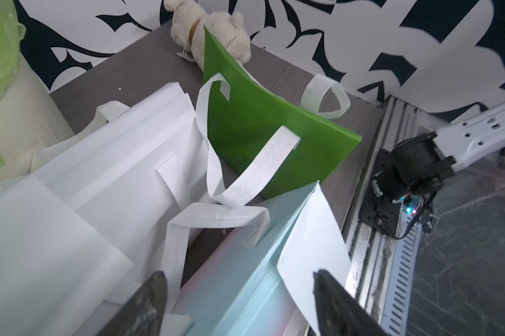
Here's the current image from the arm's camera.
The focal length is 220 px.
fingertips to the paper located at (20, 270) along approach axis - 3.9 centimeters
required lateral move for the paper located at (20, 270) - left
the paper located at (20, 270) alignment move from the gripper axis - left by 14.9 centimeters, down by 4.3 centimeters
